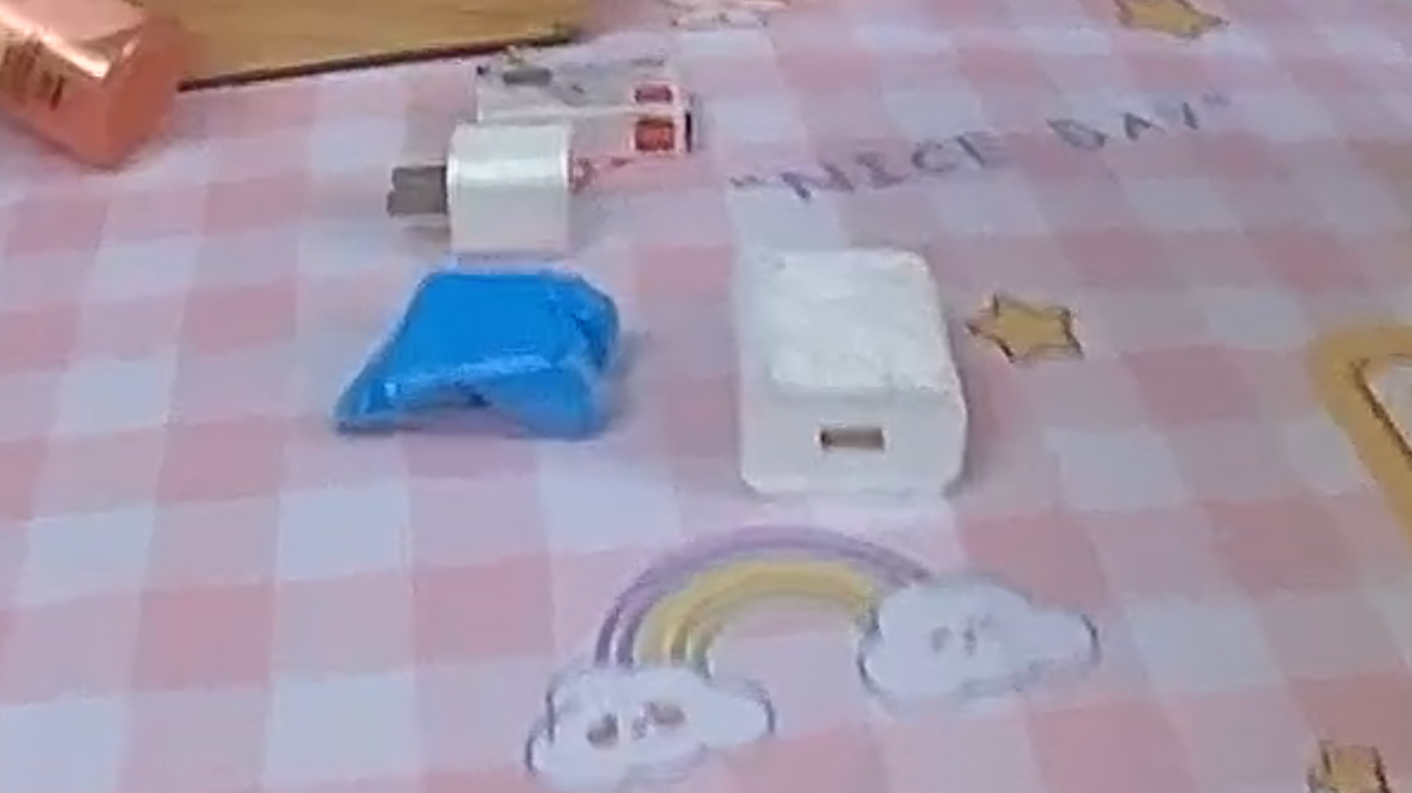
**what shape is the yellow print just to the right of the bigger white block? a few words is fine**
a star

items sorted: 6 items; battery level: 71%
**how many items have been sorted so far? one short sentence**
6 items have been sorted so far.

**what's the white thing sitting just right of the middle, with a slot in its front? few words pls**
a usb charger

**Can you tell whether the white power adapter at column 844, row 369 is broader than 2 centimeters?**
yes

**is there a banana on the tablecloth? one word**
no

